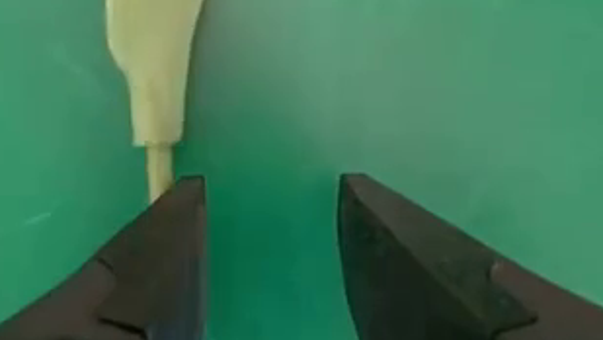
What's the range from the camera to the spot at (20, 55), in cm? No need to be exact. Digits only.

11

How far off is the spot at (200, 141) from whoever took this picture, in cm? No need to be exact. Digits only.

12

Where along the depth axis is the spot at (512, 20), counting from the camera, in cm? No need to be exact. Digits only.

13

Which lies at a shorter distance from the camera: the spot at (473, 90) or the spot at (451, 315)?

spot at (451, 315)

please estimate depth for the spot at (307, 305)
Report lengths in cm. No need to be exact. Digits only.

12

